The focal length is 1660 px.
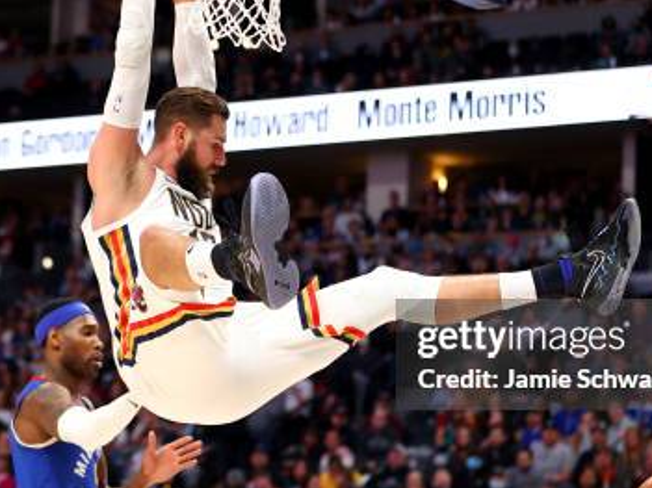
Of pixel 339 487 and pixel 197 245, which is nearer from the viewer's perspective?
pixel 197 245

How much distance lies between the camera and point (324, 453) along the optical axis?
16742 millimetres

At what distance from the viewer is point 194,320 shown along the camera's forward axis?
21.0ft

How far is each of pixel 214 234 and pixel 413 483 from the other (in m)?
8.28

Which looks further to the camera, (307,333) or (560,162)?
(560,162)

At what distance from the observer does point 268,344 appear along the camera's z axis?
645 cm

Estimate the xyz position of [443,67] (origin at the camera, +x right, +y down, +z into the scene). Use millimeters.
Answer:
(1577, -2378, 22404)

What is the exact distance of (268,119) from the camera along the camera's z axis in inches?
692

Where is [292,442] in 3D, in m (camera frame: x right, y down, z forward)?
(-0.35, 2.06, 17.25)

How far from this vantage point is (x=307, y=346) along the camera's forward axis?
6.43 m

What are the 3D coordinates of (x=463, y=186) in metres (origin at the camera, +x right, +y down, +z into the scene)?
(1.90, -0.80, 23.07)

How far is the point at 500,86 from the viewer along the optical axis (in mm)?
16570

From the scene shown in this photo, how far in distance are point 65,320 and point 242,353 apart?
6.51 feet

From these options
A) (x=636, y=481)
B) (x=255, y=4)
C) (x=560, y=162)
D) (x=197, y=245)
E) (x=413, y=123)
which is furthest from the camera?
(x=560, y=162)

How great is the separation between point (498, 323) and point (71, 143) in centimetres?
620

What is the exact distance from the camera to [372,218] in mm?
23937

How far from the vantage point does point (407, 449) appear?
52.6 ft

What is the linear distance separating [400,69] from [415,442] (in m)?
8.02

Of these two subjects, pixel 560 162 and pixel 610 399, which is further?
pixel 560 162

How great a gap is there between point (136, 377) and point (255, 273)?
1.01 meters

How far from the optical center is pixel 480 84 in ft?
54.6

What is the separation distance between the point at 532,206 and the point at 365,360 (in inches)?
192

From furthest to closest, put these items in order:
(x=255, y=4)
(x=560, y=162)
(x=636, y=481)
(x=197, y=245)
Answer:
(x=560, y=162) > (x=636, y=481) > (x=255, y=4) > (x=197, y=245)
